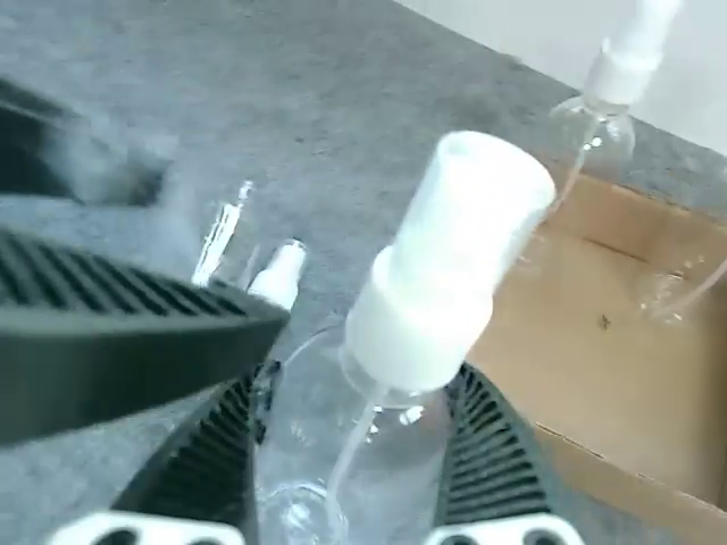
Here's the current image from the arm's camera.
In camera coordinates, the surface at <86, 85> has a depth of 0.356 meters.
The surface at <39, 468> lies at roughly 0.201 meters from the camera.
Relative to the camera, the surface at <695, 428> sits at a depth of 0.236 meters.
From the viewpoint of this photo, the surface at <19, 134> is 0.092 meters away.
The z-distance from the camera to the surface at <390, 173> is 0.328 meters.
